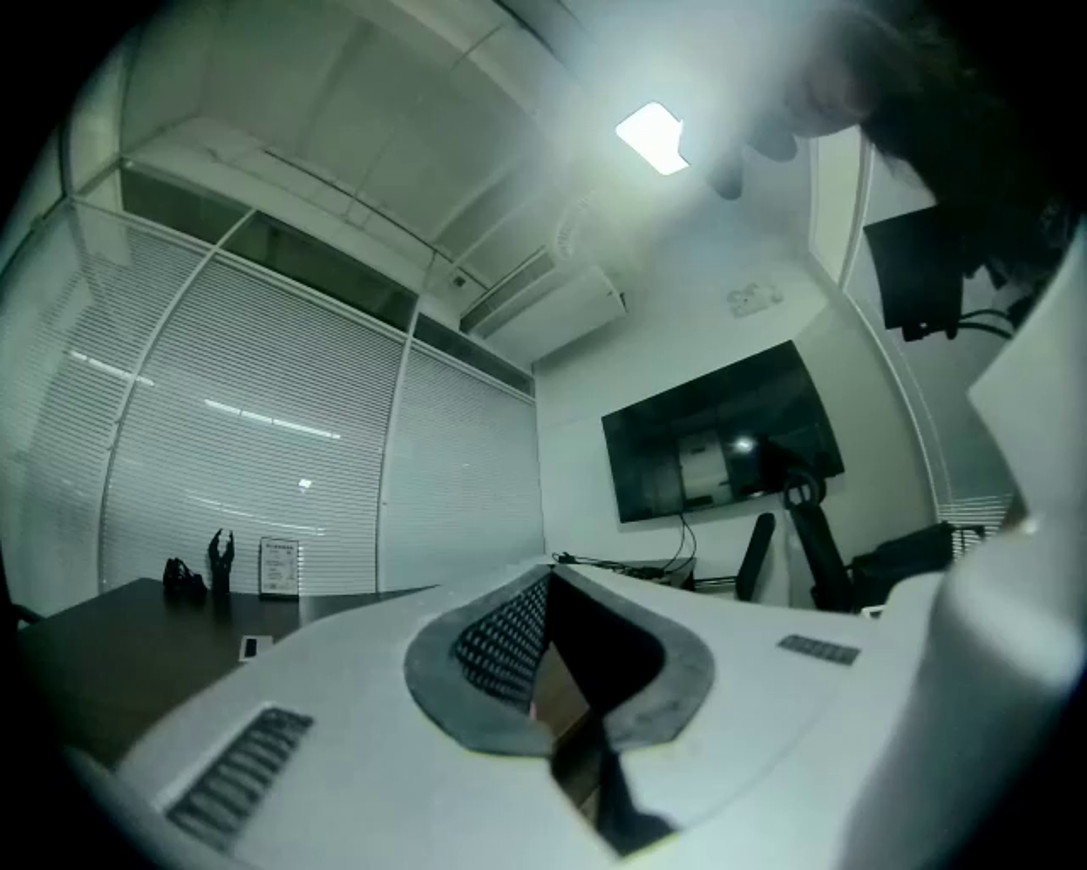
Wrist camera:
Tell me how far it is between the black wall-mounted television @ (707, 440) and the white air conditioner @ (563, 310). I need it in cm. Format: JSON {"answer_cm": 140.3}
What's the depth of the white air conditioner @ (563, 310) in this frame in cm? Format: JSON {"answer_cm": 188.2}
